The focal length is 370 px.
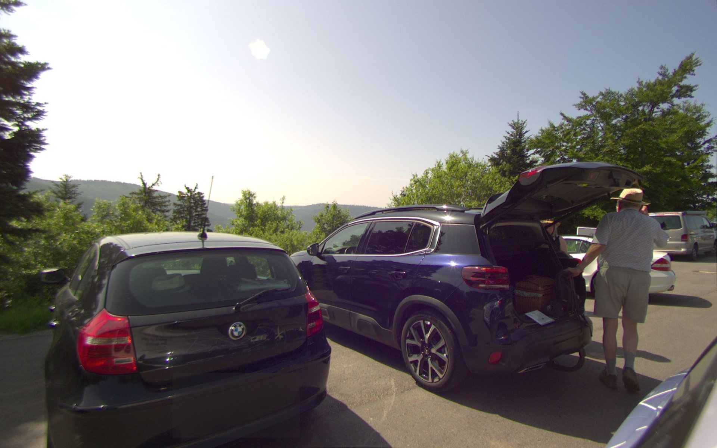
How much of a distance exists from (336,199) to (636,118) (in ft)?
73.2

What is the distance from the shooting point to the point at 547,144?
859 inches

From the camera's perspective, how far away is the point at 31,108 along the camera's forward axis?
342 inches

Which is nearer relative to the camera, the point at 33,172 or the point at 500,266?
the point at 500,266

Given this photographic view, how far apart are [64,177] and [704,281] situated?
93.0ft

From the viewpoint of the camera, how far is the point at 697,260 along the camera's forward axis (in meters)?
14.6

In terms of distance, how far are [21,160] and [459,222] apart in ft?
31.7

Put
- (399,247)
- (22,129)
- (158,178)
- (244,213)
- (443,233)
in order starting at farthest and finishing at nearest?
(158,178), (244,213), (22,129), (399,247), (443,233)

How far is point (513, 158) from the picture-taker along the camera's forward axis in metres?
22.6

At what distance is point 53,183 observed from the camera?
68.0ft

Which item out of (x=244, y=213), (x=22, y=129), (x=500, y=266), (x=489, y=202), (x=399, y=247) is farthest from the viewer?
(x=244, y=213)

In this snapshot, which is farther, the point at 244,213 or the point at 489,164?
the point at 489,164

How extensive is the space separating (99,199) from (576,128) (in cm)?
2569

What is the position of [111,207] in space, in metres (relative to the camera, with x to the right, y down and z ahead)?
(-11.24, -0.54, 17.20)

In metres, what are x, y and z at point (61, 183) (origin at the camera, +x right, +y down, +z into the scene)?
(-16.37, -1.95, 20.74)

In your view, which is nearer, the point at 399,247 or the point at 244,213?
the point at 399,247

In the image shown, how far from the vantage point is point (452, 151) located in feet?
76.2

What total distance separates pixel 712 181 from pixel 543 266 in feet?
103

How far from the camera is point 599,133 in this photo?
70.9 feet

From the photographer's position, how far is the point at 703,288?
8.55m

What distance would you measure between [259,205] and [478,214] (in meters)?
17.5

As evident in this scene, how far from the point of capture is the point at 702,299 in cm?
737

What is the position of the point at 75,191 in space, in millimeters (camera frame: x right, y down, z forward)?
(-15882, -1532, 21166)
